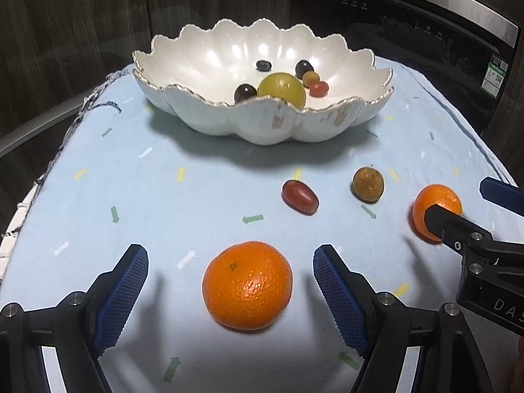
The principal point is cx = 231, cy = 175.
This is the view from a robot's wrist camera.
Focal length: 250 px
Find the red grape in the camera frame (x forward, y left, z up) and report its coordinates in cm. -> (17.3, -5.0, -1.2)
